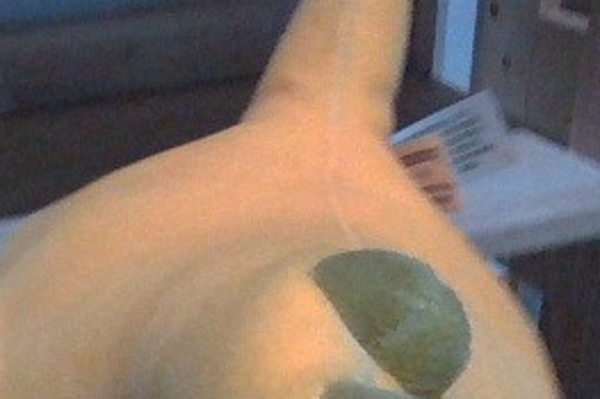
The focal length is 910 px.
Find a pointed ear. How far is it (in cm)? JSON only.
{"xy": [334, 67], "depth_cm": 20.7}
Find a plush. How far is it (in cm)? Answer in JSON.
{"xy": [242, 356], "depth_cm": 8.5}
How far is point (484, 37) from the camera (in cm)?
55.2
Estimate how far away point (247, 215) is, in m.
0.16
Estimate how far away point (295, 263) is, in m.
0.09
